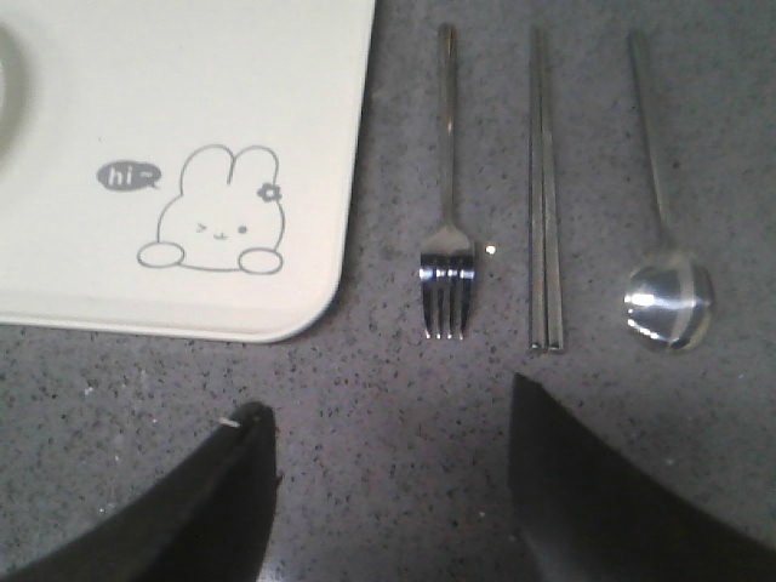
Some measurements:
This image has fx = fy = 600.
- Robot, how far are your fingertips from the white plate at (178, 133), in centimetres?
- 24.3 centimetres.
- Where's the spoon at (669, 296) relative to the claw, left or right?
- Right.
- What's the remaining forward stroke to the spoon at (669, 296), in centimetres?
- 14.6 centimetres.
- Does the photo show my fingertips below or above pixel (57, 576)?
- Above.
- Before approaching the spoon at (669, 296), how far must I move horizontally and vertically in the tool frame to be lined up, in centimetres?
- Right: 12.1 centimetres and down: 2.9 centimetres.
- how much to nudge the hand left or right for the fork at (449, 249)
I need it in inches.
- Right: 1.0 inches.
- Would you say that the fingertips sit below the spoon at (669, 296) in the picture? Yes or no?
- Yes.
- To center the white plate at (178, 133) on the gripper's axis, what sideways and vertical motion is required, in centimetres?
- Left: 11.0 centimetres and up: 3.2 centimetres.
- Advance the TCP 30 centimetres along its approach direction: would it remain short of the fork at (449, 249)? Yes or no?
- No.
